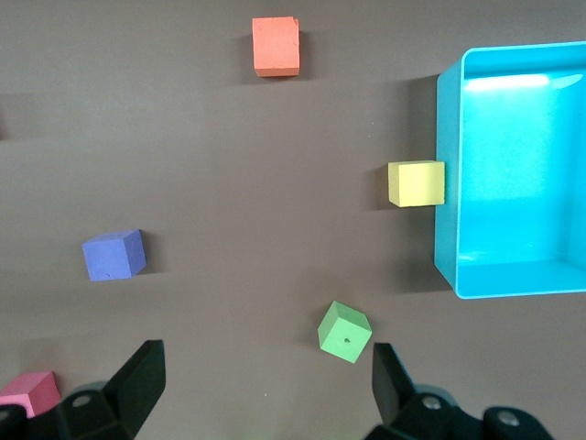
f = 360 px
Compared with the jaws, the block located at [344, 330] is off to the right.
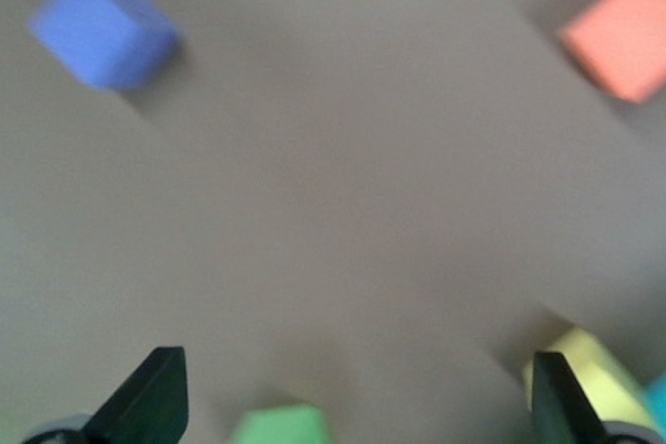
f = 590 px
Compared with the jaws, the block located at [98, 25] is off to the left.
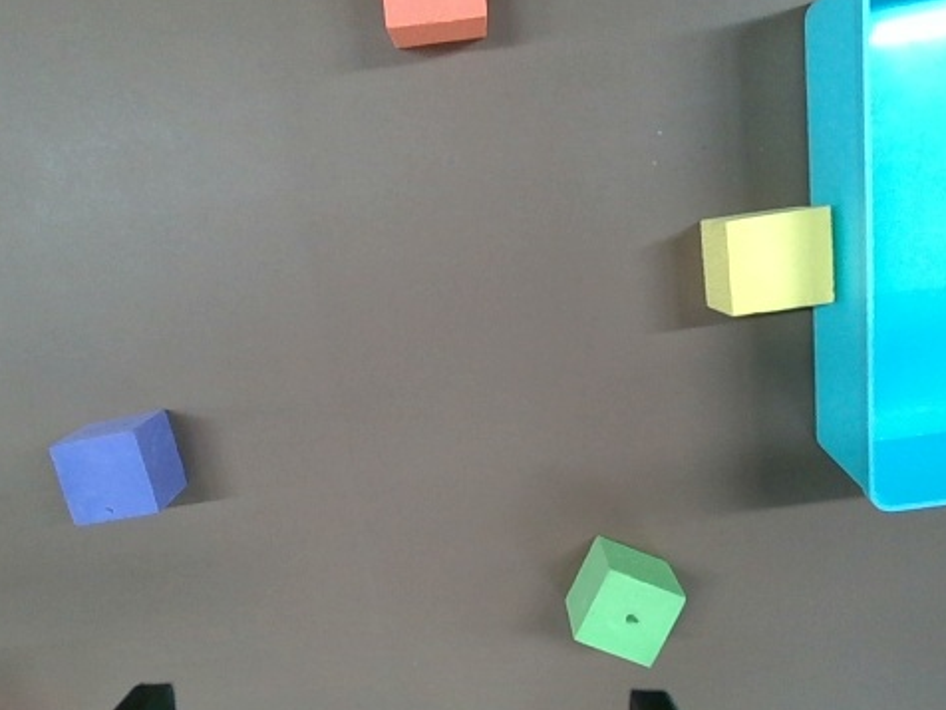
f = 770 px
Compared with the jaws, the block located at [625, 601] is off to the right.
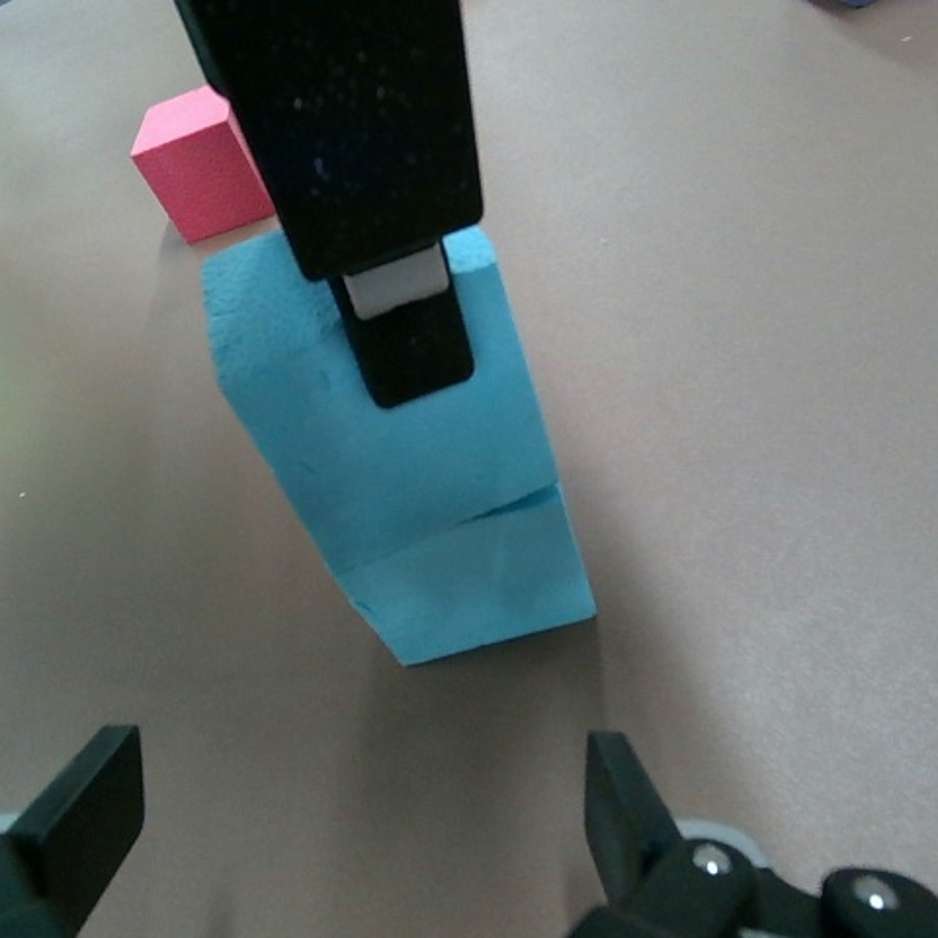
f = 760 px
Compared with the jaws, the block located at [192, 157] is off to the left.
